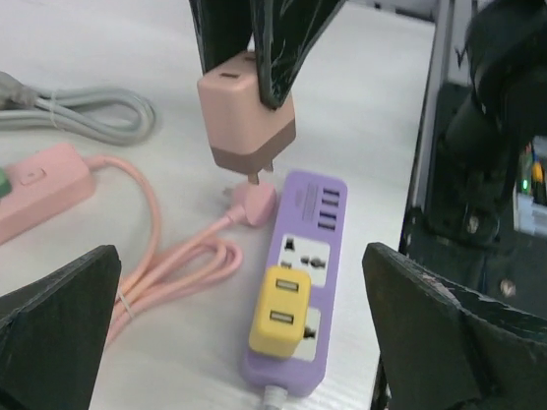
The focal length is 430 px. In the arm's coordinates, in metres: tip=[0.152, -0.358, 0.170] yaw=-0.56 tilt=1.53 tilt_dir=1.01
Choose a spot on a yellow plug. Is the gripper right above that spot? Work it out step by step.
Yellow plug: pixel (275, 335)
Going straight down, the gripper lands at: (228, 375)
Error right in the image ≈ 0.022 m
Error up in the image ≈ 0.000 m
Image right, in the arm's axes = (cos(yaw), sin(yaw)) = (cos(-0.56), sin(-0.56)) = (0.847, -0.531)
Image up, in the arm's axes = (-sin(yaw), cos(yaw)) = (0.531, 0.847)
Move = error right · image right + error up · image up = 0.022 · (0.847, -0.531) + 0.000 · (0.531, 0.847) = (0.019, -0.012) m
New position = tip + move = (0.152, -0.358) + (0.019, -0.012) = (0.171, -0.370) m
Distance to move = √(0.019² + (-0.012)²) = 0.022 m
Lined up (within 0.02 m)? 0.022 ≥ 0.02, so no
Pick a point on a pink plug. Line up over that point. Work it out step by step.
Pink plug: pixel (253, 196)
Going straight down, the gripper lands at: (228, 375)
Error right in the image ≈ 0.015 m
Error up in the image ≈ 0.121 m
Image right, in the arm's axes = (cos(yaw), sin(yaw)) = (cos(-0.56), sin(-0.56)) = (0.847, -0.531)
Image up, in the arm's axes = (-sin(yaw), cos(yaw)) = (0.531, 0.847)
Move = error right · image right + error up · image up = 0.015 · (0.847, -0.531) + 0.121 · (0.531, 0.847) = (0.077, 0.095) m
New position = tip + move = (0.152, -0.358) + (0.077, 0.095) = (0.229, -0.263) m
Distance to move = √(0.077² + 0.095²) = 0.122 m
Lined up before moving (within 0.02 m)? 0.122 ≥ 0.02, so no
